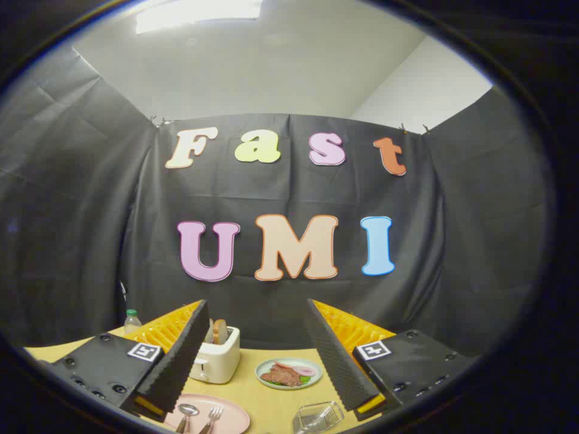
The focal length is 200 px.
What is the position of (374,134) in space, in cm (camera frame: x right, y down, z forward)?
(53.8, -58.1, 103.6)

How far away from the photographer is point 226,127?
102.8cm

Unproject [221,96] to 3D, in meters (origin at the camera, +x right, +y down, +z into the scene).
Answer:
(-0.741, -1.689, 1.842)

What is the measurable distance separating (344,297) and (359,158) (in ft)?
2.61

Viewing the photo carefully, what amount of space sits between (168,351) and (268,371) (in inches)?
24.69

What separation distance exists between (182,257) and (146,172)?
0.64 meters

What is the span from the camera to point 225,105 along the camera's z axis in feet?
6.55

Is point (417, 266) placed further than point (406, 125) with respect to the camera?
No

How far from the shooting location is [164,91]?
1543mm

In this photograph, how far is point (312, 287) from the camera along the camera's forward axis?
2.604 ft

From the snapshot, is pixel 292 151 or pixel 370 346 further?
pixel 292 151

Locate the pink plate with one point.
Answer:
[234,417]

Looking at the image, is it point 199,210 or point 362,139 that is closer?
point 199,210

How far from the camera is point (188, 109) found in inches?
75.72

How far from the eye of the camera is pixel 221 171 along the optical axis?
3.042 ft

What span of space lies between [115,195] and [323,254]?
1.12 meters

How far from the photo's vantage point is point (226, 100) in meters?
1.93

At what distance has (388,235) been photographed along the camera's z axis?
2.815ft
